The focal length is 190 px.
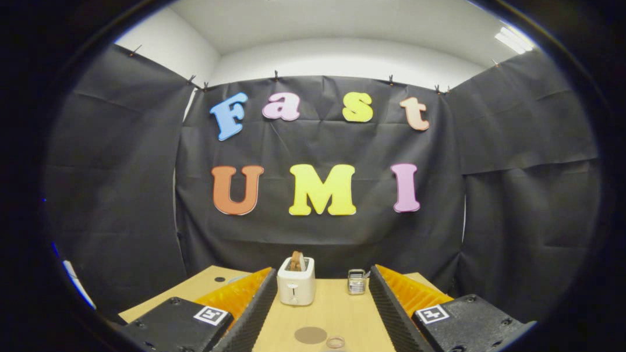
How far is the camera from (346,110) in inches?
42.21

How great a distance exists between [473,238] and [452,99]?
1.106m

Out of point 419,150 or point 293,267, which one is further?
point 419,150

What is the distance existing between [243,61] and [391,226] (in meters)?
1.954

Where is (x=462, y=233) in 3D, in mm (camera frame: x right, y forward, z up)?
(934, 867, -380)

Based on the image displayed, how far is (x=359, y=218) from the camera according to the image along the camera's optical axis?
91.8 cm

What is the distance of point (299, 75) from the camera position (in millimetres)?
1152

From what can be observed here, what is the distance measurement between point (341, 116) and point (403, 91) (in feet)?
1.827

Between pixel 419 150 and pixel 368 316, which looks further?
pixel 419 150

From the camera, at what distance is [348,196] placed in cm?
95.0

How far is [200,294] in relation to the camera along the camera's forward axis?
514mm

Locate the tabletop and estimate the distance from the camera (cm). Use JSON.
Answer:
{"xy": [352, 322], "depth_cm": 40.9}

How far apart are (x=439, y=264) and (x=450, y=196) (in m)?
0.484

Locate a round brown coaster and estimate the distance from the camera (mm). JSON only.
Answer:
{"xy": [311, 335], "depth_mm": 355}

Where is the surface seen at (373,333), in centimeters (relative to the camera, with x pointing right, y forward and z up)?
(16.8, 33.5, -50.9)

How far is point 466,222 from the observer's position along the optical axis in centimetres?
87.0

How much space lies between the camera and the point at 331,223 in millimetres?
918

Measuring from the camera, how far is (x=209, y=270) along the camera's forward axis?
31.38 inches
